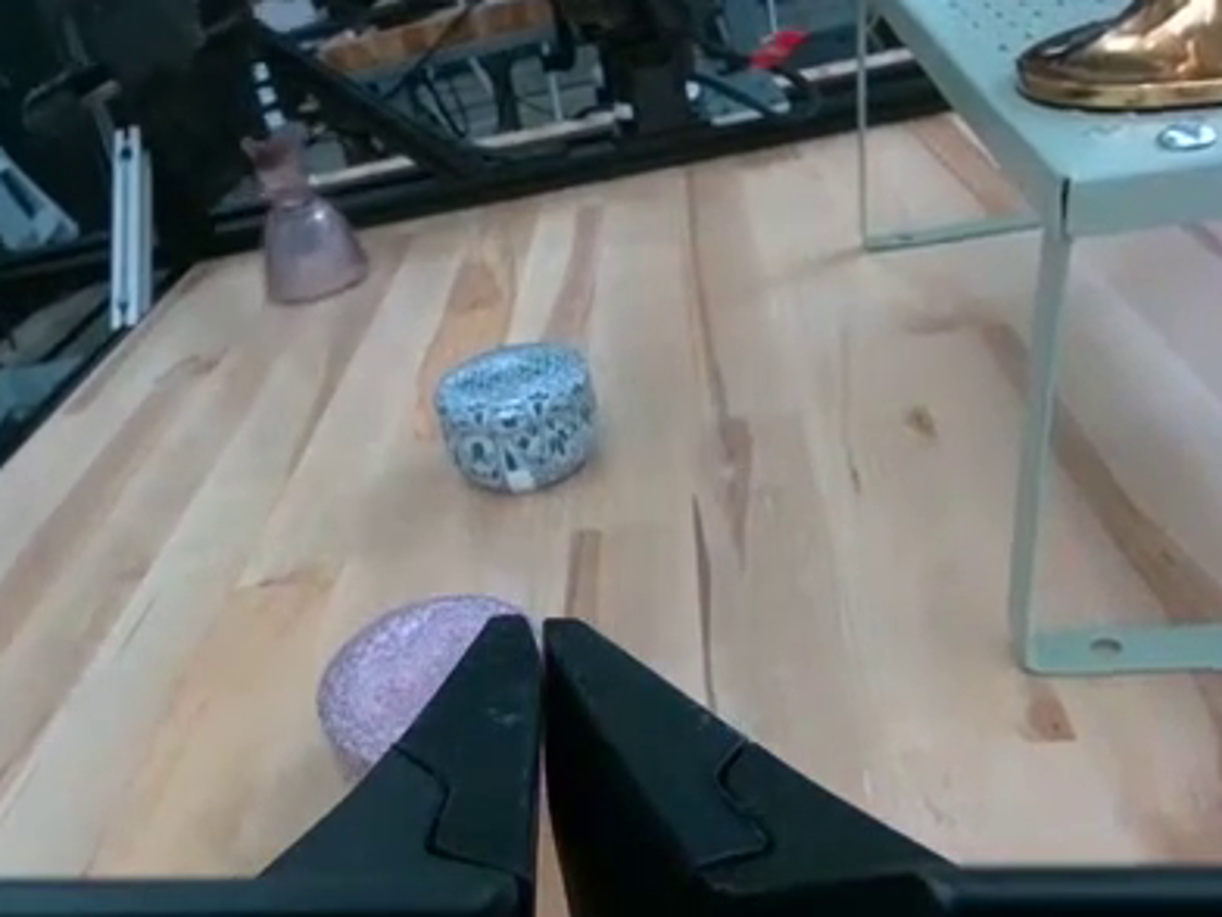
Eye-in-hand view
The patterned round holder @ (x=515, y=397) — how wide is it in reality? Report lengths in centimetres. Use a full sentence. For the patterned round holder @ (x=515, y=397), the width is 5.8 centimetres.
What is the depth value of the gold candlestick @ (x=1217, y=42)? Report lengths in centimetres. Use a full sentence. Relative to the camera, the gold candlestick @ (x=1217, y=42) sits at a depth of 20.0 centimetres.
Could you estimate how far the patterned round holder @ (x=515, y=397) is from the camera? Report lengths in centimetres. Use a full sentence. The patterned round holder @ (x=515, y=397) has a depth from the camera of 37.5 centimetres.
